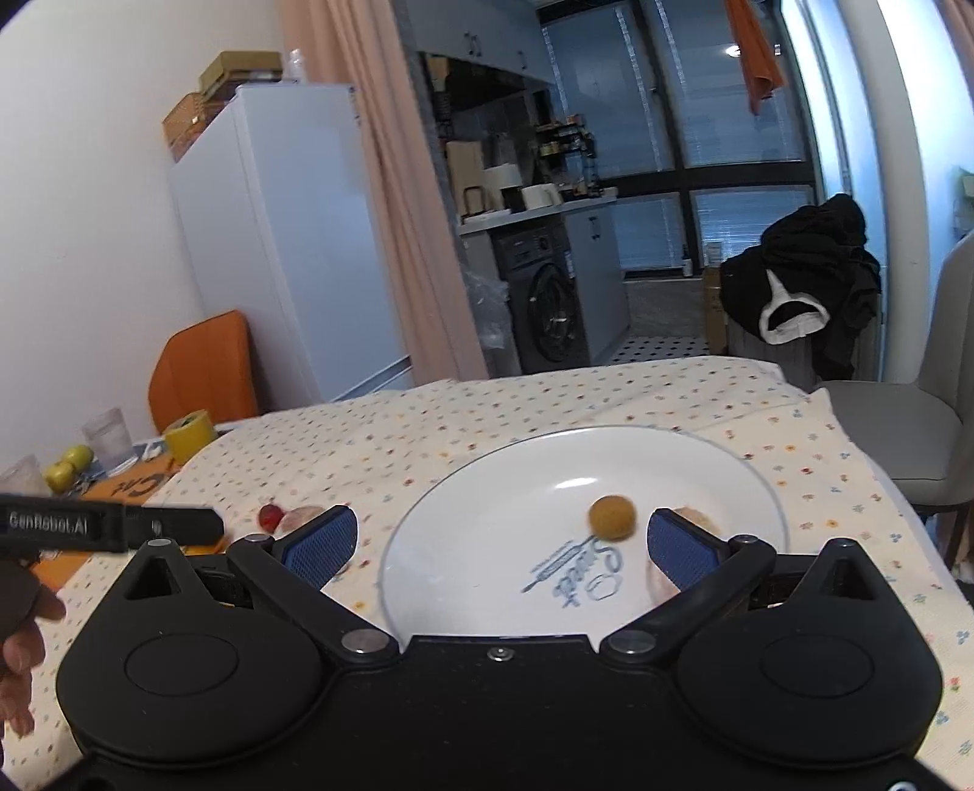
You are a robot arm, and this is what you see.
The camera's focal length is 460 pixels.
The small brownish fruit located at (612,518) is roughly 0.028m across.
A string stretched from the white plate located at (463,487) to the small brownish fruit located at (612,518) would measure 0.097m.
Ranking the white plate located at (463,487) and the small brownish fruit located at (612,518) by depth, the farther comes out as the white plate.
